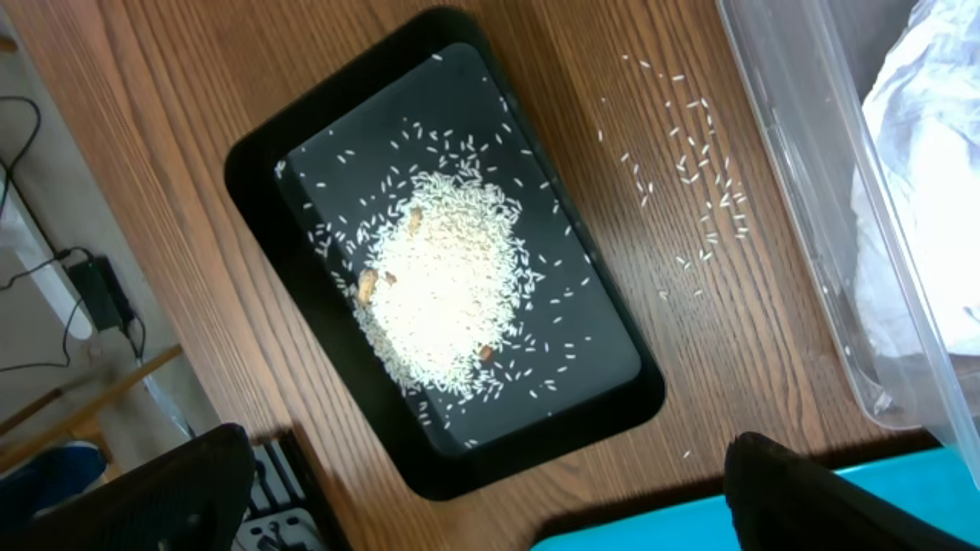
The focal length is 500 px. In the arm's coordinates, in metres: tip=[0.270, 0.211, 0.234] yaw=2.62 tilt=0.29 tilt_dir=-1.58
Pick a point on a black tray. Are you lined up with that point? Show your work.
Black tray: pixel (423, 86)
Spot straight below the gripper: (544, 256)
Gap right in the picture ≈ -0.080 m
Gap up in the picture ≈ 0.107 m
Picture right, in the arm's axes = (cos(yaw), sin(yaw)) = (cos(2.62), sin(2.62)) = (-0.867, 0.498)
Picture up, in the arm's axes = (-sin(yaw), cos(yaw)) = (-0.498, -0.867)
Move = gap right × picture right + gap up × picture up = -0.080 × (-0.867, 0.498) + 0.107 × (-0.498, -0.867) = (0.016, -0.133) m
Goal = tip + move = (0.270, 0.211) + (0.016, -0.133) = (0.286, 0.078) m
Length of the move = √(0.016² + (-0.133)²) = 0.134 m
Lined up (within 0.02 m)? 0.134 ≥ 0.02, so no
